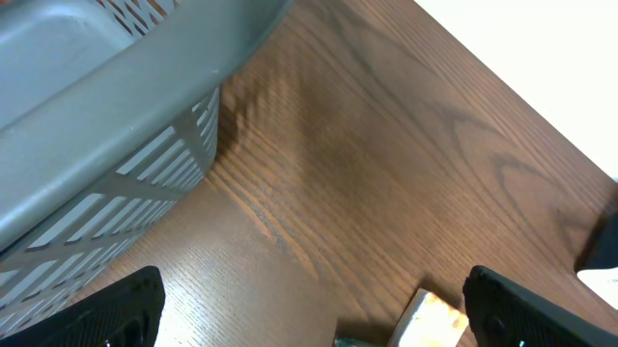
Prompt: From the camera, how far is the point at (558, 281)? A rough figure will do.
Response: Around 38 centimetres.

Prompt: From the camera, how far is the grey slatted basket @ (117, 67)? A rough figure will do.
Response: Around 8 centimetres.

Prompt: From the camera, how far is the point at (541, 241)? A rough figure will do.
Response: Around 38 centimetres.

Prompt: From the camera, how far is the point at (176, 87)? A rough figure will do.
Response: Around 8 centimetres.

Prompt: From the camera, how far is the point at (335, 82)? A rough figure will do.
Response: Around 37 centimetres.

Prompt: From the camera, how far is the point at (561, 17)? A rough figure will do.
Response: Around 31 centimetres.

